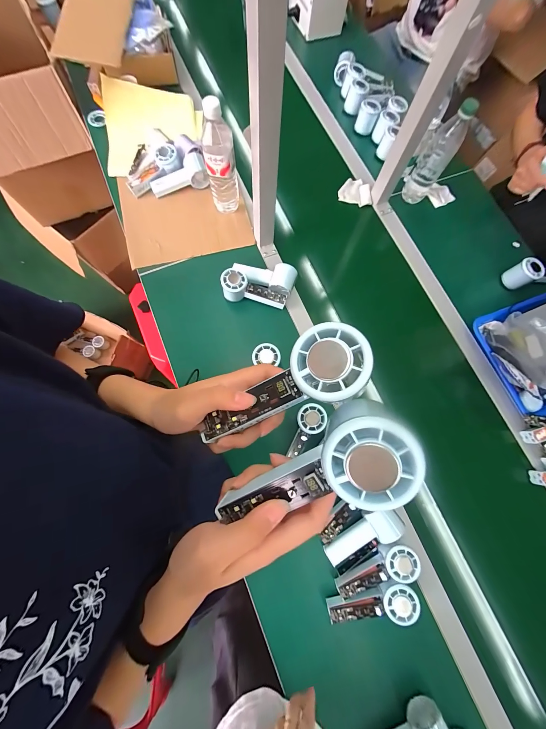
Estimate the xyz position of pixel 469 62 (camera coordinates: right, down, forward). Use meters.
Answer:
(0.739, -1.136, 1.000)

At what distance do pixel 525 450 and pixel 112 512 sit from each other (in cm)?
75.5

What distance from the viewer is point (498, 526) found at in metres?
0.630

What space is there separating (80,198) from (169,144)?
22.62 inches

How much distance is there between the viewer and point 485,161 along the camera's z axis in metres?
1.143

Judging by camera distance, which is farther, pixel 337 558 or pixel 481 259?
pixel 481 259

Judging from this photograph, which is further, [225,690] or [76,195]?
[76,195]

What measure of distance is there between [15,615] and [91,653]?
0.057 meters

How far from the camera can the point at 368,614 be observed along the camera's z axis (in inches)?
17.24

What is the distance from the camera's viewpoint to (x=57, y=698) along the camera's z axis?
14.9 cm

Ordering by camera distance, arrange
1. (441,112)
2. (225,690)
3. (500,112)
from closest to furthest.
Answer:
(225,690), (441,112), (500,112)

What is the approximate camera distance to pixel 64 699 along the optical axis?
0.153m

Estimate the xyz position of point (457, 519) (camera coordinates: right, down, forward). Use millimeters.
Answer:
(476, 400, 685)

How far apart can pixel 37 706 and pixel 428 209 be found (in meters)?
0.995

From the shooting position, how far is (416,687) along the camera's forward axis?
450mm

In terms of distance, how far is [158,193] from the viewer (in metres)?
0.662

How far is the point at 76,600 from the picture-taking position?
170 millimetres

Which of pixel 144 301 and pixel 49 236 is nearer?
pixel 144 301

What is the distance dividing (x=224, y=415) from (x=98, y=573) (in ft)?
0.453

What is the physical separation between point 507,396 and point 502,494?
22.7 centimetres

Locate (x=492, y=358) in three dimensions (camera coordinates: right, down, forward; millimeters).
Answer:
(477, -12, 577)

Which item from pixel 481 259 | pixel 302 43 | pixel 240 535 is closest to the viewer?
pixel 240 535

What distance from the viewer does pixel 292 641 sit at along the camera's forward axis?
0.555m
